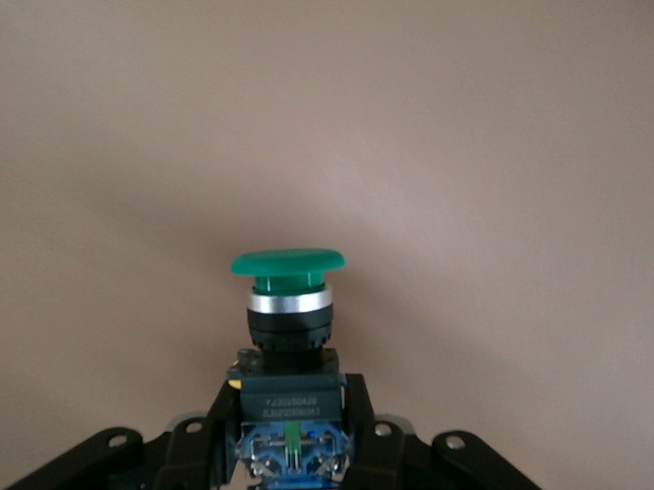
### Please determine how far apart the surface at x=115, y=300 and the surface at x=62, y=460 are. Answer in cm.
18.2

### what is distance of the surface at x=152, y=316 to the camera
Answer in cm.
26.7

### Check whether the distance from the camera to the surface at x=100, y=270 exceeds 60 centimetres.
No

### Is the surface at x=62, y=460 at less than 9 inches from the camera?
Yes

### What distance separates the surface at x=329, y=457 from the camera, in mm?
130

